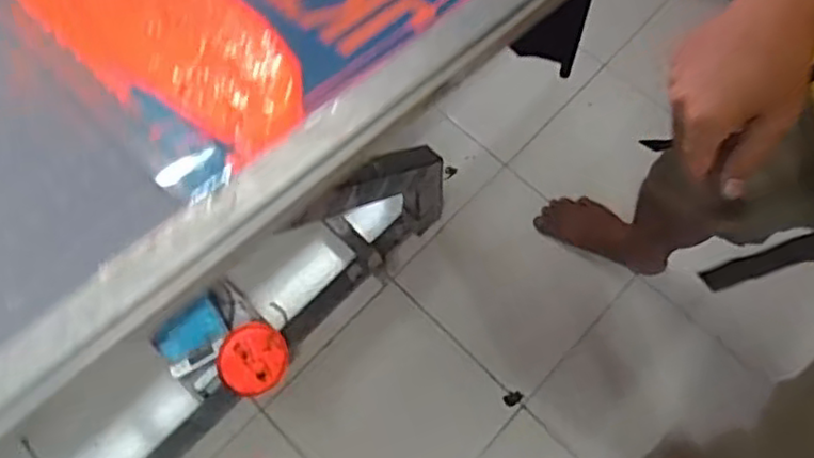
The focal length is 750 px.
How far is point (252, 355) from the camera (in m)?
1.177
